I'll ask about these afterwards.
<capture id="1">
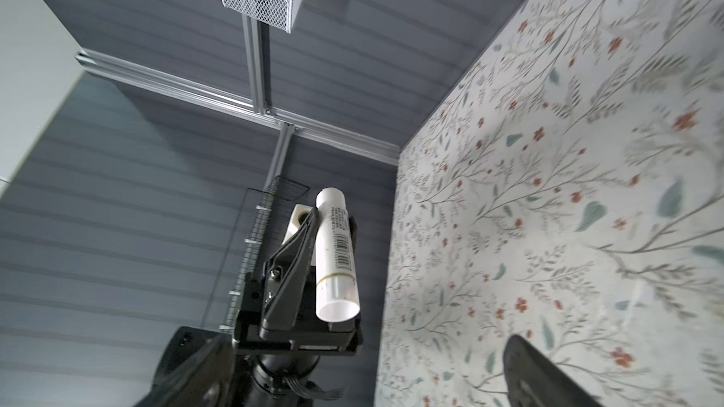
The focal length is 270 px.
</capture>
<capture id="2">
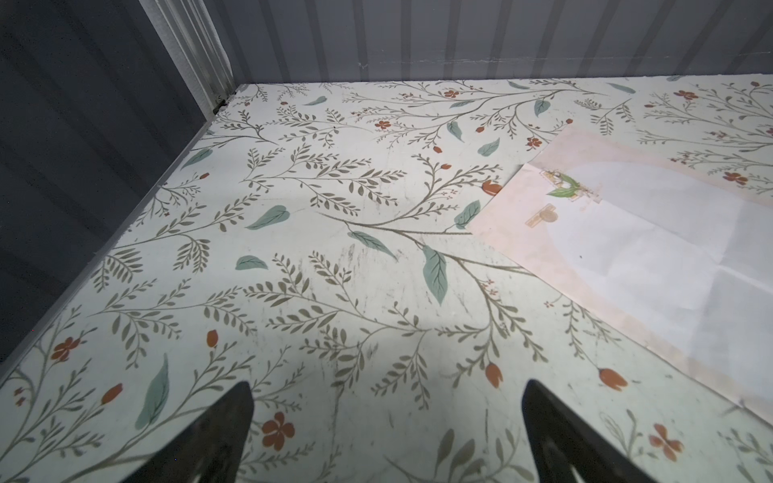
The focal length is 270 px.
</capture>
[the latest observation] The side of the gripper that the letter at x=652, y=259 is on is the right.
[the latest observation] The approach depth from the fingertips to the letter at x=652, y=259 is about 8.5 cm.
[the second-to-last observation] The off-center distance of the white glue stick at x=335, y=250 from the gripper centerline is 1.9 cm to the left.
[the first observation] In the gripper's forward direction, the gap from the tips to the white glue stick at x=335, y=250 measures 7.7 cm.
